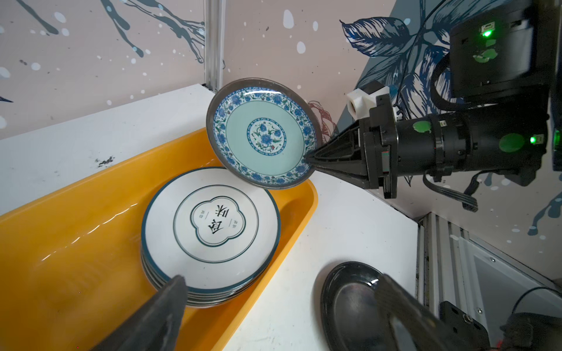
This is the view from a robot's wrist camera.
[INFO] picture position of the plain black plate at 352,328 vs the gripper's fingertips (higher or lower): lower
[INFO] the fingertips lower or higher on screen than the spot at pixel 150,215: lower
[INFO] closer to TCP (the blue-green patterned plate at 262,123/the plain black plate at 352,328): blue-green patterned plate
